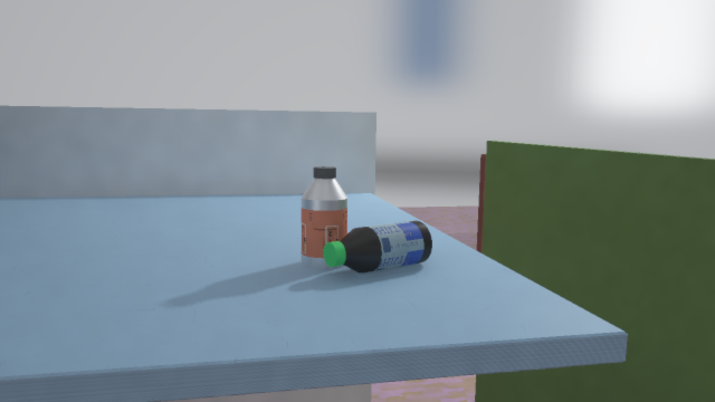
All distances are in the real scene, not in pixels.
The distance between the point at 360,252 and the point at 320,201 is 8.5 centimetres.
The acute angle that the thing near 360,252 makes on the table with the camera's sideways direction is 36°.
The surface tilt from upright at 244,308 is 90°.
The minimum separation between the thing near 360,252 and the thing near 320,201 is 0.5 centimetres.
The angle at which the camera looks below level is 8°.
